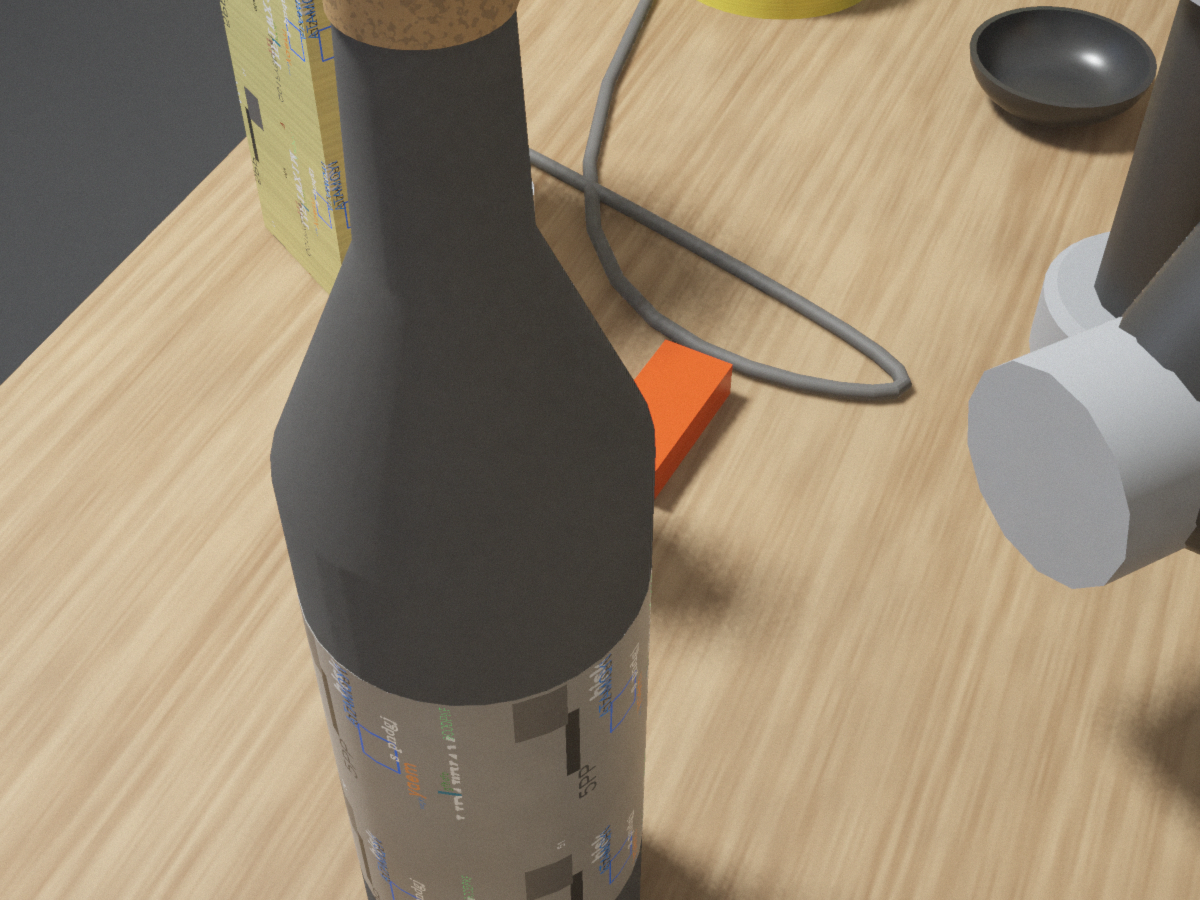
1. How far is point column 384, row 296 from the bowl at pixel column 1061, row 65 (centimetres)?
54.7 centimetres
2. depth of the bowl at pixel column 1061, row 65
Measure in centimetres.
72.4 centimetres
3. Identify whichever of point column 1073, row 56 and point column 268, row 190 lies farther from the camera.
point column 1073, row 56
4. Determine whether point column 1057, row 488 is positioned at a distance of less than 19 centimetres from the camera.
no
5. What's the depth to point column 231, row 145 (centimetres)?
189.1 centimetres
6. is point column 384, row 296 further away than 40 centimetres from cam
no
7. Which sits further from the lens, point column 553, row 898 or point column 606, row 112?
point column 606, row 112
